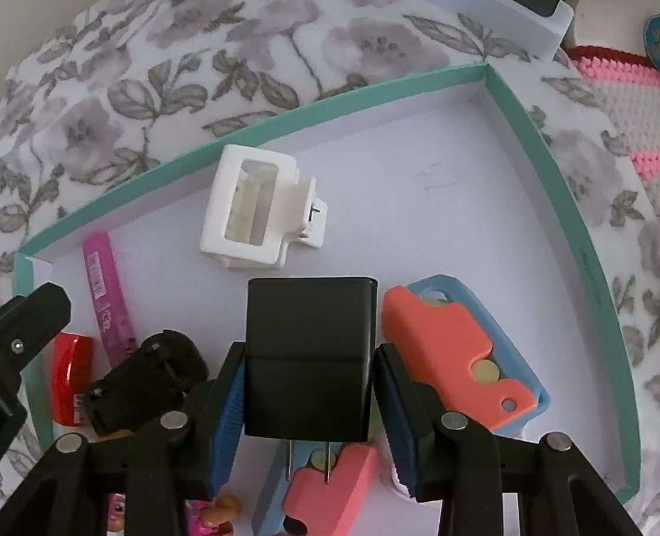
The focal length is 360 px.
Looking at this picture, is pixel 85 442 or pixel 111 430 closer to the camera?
pixel 85 442

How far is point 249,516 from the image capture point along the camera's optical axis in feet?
0.48

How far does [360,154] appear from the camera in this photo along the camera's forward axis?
0.576 ft

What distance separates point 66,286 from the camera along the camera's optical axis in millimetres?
181

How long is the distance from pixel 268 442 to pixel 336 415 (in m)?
0.07

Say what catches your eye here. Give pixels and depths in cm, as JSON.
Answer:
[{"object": "white clip", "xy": [253, 213], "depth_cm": 15.1}, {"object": "tray", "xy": [508, 186], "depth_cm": 16.6}]

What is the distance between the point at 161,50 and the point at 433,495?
297 mm

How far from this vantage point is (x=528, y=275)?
0.16 m

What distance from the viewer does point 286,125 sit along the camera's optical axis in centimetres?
15.9

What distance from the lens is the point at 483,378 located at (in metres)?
0.11

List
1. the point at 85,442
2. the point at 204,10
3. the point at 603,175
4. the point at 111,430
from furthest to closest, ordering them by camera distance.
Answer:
the point at 204,10 → the point at 603,175 → the point at 111,430 → the point at 85,442

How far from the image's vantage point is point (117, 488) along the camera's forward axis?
0.198ft

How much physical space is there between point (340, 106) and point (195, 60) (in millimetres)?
115

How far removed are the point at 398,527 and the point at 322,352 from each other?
110 mm

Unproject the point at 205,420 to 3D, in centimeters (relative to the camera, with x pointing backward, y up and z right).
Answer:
(-7.7, -3.6, -2.9)

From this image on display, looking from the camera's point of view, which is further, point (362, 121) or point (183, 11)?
point (183, 11)

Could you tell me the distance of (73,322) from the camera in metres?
0.17

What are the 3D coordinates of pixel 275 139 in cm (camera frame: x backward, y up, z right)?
(-16.5, 6.1, -2.6)
